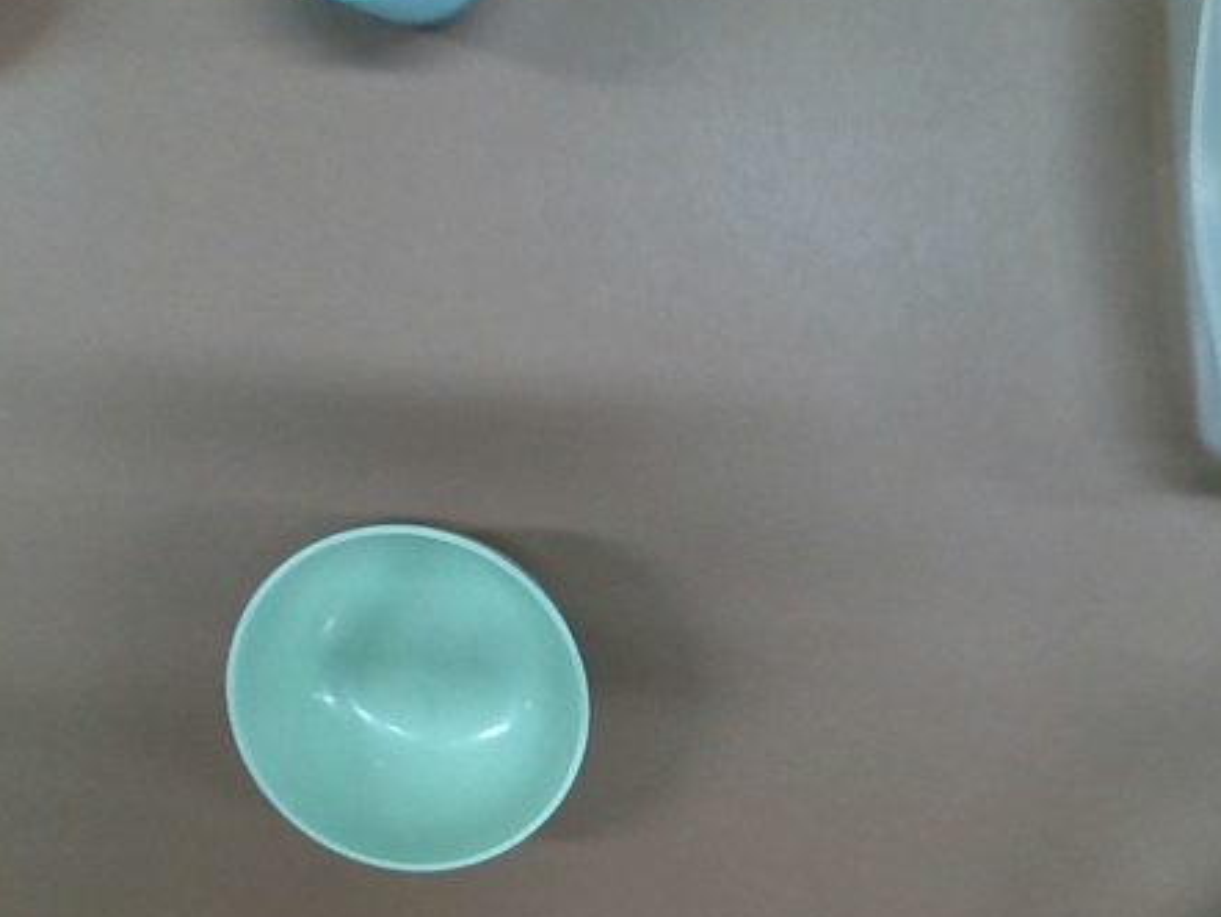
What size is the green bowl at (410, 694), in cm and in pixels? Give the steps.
Real span ~ 13.4 cm
Edges: (227, 698), (587, 698)
Span in the image = 587 - 227 = 360 px
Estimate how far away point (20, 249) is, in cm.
41.1
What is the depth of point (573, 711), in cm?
40.1
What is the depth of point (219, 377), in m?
0.42
